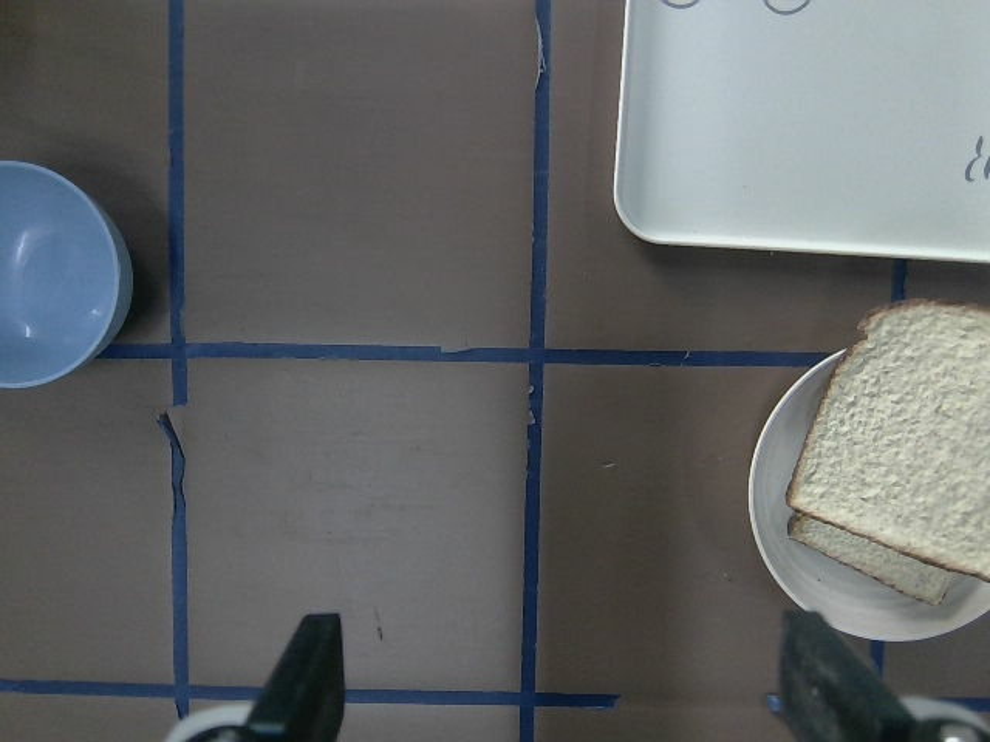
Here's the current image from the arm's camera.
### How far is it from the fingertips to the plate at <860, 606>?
40.4 cm

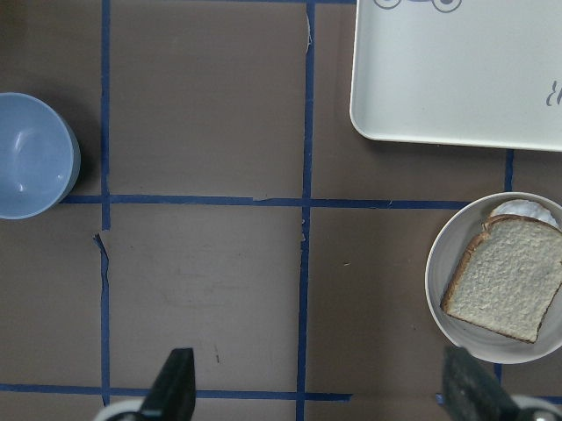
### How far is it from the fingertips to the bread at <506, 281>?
38.1 cm

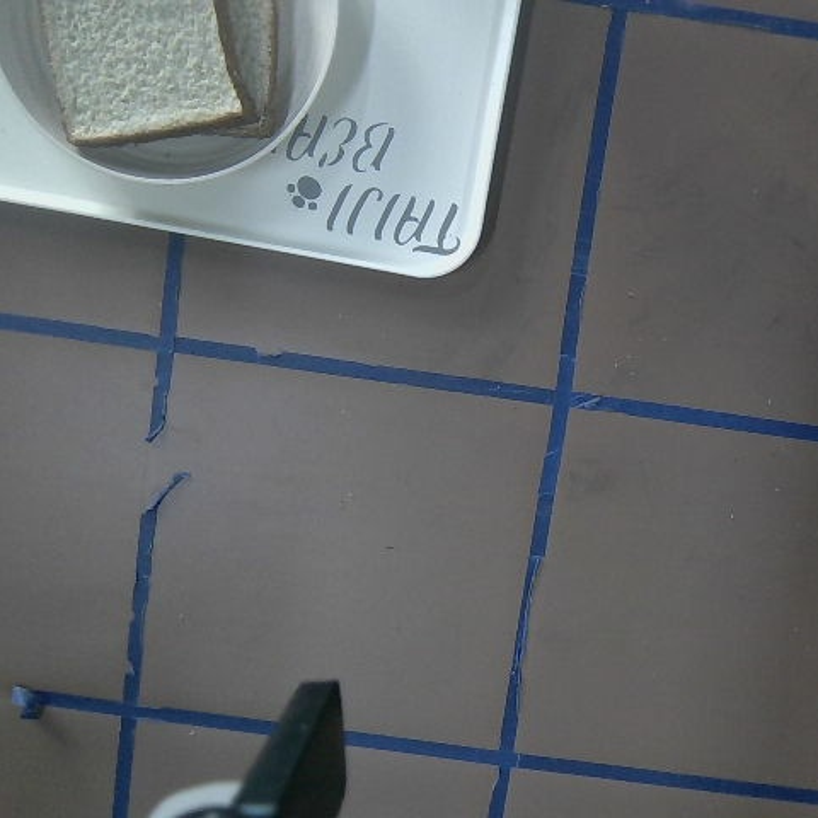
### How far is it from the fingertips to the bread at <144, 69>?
43.5 cm

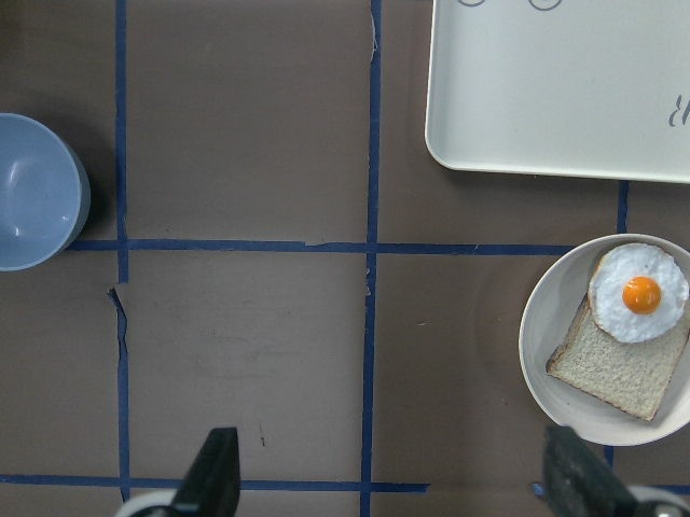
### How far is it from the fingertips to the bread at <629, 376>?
40.1 cm

